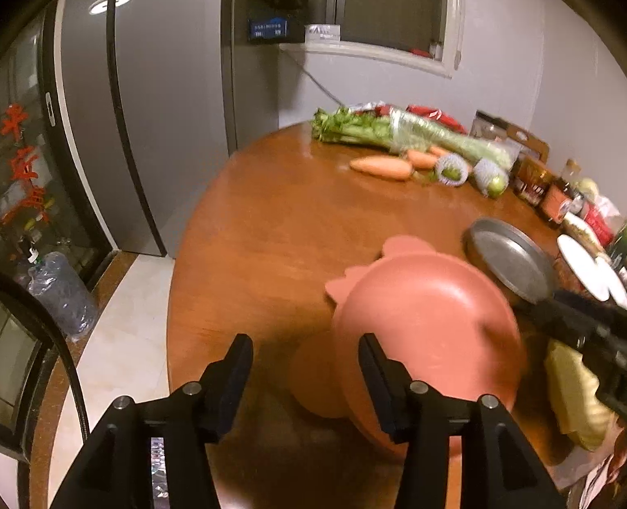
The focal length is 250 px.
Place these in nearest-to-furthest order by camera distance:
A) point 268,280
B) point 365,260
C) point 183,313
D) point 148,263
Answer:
point 183,313 → point 268,280 → point 365,260 → point 148,263

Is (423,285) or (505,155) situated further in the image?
(505,155)

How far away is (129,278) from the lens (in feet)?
3.576

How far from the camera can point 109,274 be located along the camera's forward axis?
109.5 centimetres

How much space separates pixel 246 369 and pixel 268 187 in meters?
0.244

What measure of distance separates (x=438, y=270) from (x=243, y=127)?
3.006 feet

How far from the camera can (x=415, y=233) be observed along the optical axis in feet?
0.833

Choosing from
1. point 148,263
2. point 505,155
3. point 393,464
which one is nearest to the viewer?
point 393,464

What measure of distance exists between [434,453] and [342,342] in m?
0.088

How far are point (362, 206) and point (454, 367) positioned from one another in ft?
0.646

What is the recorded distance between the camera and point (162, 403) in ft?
0.207

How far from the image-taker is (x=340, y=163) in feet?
1.211

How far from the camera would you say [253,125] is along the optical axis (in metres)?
0.943

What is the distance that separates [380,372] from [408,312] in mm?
96

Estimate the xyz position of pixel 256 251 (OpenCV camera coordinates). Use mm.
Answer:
(-50, -3, 214)

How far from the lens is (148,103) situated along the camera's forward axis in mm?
628

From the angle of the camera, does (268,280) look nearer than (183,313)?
No

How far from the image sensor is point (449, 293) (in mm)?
177

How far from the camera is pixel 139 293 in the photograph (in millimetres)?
1033

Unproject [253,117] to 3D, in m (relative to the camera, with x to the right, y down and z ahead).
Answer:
(-0.247, -0.588, 0.930)

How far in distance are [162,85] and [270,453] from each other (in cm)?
96.4

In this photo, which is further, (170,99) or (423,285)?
(170,99)

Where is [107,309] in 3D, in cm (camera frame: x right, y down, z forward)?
(-104.5, 25.3, 93.5)
